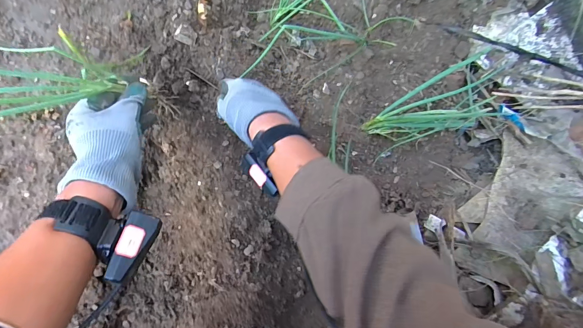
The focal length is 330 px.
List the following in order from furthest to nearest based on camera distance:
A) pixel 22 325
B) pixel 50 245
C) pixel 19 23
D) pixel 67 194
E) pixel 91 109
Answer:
pixel 19 23 > pixel 91 109 > pixel 67 194 > pixel 50 245 > pixel 22 325

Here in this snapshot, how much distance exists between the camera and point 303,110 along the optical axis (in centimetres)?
54.9

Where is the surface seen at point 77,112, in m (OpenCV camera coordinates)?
(-0.233, -0.056, 0.356)

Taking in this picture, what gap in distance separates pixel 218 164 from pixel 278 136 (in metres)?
0.164

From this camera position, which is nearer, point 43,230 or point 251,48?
point 43,230

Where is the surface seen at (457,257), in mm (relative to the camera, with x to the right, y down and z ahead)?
(262, 148, 518)

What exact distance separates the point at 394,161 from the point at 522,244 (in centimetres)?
22.6

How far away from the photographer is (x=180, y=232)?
544 millimetres

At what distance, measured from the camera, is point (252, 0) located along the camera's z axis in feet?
1.895

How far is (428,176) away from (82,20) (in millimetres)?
638

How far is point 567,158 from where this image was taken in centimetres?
47.9

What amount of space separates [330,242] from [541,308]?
232mm

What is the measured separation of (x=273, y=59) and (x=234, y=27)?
83 mm

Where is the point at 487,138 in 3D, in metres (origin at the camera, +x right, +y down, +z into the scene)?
(0.319, -0.042, 0.536)

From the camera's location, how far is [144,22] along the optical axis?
53.8 centimetres

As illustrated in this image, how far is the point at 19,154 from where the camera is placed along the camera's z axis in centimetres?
51.4

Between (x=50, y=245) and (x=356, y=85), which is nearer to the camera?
(x=50, y=245)

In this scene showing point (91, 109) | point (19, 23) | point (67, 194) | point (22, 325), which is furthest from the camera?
point (19, 23)

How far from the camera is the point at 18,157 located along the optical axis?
51.4 centimetres

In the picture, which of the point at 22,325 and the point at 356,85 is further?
the point at 356,85

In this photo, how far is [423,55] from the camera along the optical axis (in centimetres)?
58.8

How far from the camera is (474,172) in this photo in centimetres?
55.5

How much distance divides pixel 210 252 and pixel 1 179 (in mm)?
337
